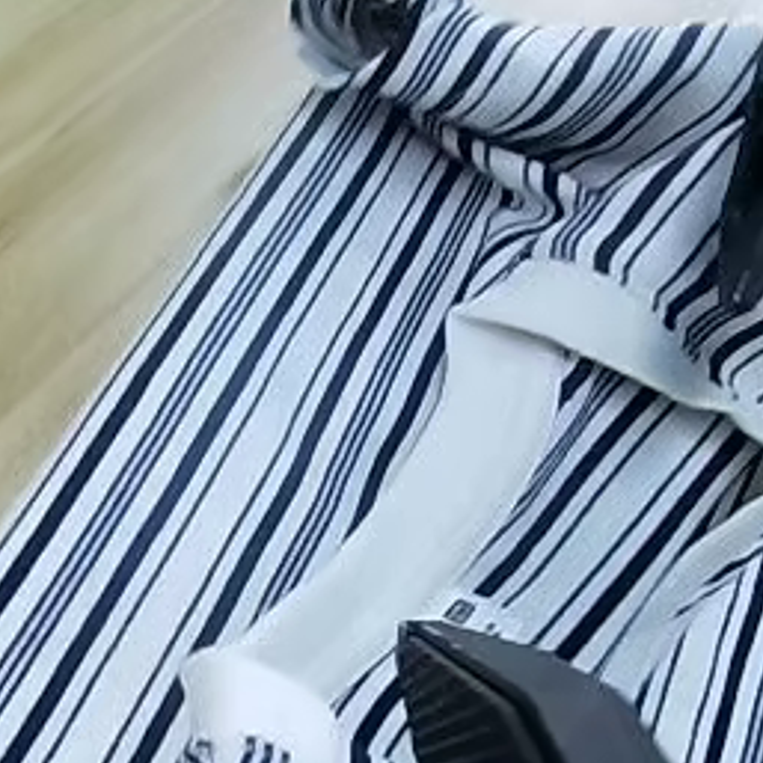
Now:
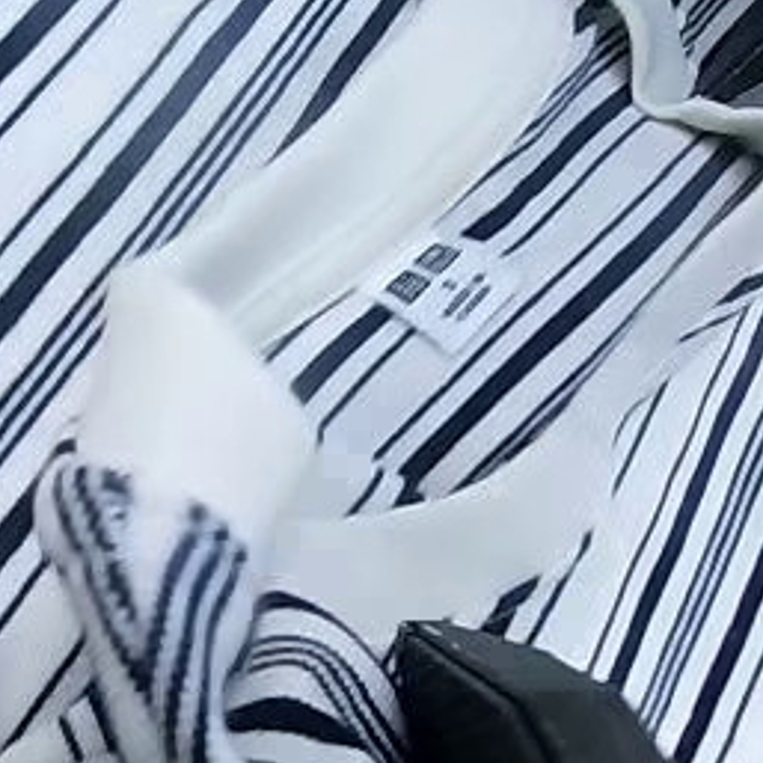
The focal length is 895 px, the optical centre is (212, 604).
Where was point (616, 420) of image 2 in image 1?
[652, 688]
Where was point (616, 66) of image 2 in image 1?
[612, 398]
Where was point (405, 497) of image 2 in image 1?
out of view
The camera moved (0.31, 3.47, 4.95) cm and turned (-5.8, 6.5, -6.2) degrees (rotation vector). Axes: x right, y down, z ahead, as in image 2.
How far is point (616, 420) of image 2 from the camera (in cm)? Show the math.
In image 1: (652, 688)
Lens distortion: small
With the camera's turn undone = (652, 688) rotated by (5.8, -6.5, 6.2) degrees = (524, 635)
Parallax in y = 635 - 420 = 215 px
Pixels from centre = 635 - 604 = 31 px
Depth = (focal length * move down - pixels from centre * move ahead) / parallax = (895 * 3.47 - 31 * 4.95) / 215 = (3105.65 - 153.45) / 215 = 2952.2 / 215 = 13.7 cm
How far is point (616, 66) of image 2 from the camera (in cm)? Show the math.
In image 1: (612, 398)
Lens distortion: small
With the camera's turn undone = (612, 398) rotated by (5.8, -6.5, 6.2) degrees = (528, 350)
Parallax in y = 350 - 66 = 284 px
Pixels from centre = 350 - 604 = -254 px
Depth = (focal length * move down - pixels from centre * move ahead) / parallax = (895 * 3.47 - (-254) * 4.95) / 284 = (3105.65 - (-1257.3)) / 284 = 4362.95 / 284 = 15.4 cm
